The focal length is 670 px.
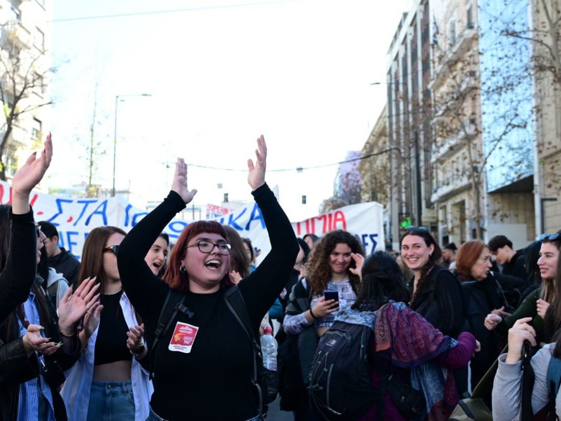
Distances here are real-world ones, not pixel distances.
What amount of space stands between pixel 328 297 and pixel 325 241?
78cm

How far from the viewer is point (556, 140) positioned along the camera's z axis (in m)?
22.6

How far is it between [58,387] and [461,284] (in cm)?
342

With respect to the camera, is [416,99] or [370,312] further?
[416,99]

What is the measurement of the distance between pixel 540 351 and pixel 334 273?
2.46 m

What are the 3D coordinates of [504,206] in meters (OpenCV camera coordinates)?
(10.20, -0.20, 31.66)

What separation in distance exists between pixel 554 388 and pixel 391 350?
4.78 feet

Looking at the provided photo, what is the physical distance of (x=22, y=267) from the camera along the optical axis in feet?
8.86

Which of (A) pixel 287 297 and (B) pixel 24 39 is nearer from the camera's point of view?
(A) pixel 287 297

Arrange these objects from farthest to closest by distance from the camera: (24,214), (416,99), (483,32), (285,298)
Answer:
(483,32) > (416,99) > (285,298) > (24,214)

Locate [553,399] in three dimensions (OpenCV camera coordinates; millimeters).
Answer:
(1227, 854, 3143)

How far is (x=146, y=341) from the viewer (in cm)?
334

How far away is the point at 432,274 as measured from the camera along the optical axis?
5.34 m

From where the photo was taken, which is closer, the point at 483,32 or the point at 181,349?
the point at 181,349

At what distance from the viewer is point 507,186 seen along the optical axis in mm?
29734

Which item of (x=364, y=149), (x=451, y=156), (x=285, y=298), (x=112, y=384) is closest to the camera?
(x=112, y=384)

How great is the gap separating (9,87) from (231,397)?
84.3 feet

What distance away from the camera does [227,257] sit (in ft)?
11.0

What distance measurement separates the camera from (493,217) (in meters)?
27.6

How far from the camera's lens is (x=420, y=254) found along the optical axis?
5.45 meters

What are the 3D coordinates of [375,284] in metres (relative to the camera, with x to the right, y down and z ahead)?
(0.65, 0.51, 4.72)

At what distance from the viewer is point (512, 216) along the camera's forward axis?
3159cm

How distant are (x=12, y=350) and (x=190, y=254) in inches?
37.6
